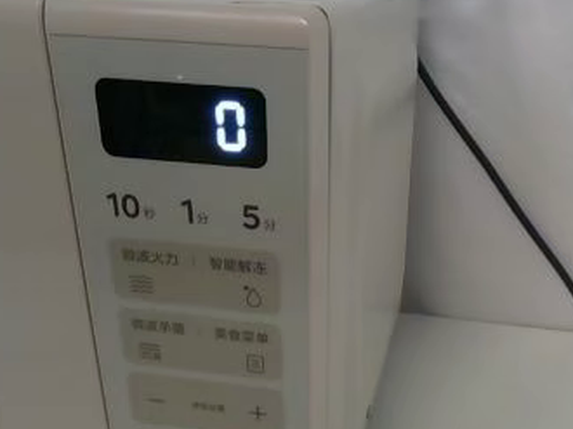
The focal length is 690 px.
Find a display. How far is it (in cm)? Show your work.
Position in the image: (158, 122)
Edges: (99, 116), (267, 129)
Size in pixels = sqrt((267 - 99)^2 + (129 - 116)^2) = 169 px
Real size: about 5.3 cm
Distance = focal length * real size / size in pixels = 690 * 5.3 / 169 = 21.6 cm
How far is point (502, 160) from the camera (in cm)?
49.9
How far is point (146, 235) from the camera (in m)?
0.223
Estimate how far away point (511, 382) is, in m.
0.486
